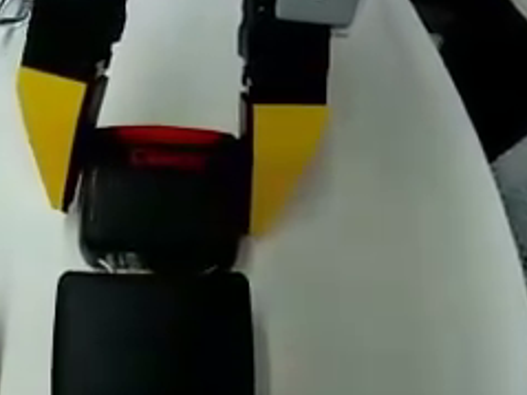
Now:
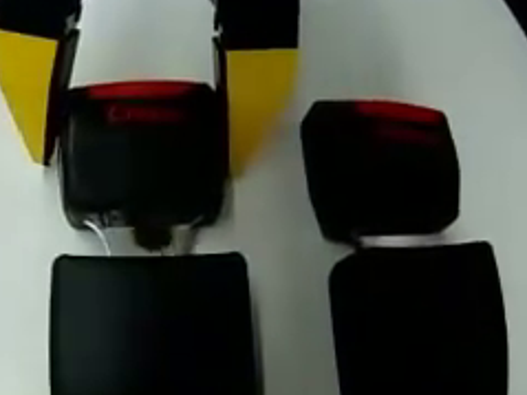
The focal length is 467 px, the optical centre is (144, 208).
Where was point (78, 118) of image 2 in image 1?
moved
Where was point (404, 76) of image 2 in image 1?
hidden
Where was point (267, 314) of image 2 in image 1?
[19, 326]
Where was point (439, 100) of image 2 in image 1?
hidden
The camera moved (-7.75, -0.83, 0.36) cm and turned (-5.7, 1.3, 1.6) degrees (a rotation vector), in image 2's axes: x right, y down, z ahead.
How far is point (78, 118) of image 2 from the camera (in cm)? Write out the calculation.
Same point in image 1: it moved, so can't triangulate
Depth ≈ 13.4 cm
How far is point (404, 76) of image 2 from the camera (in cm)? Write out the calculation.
Same point in image 1: hidden, so can't triangulate
Depth ≈ 17.7 cm
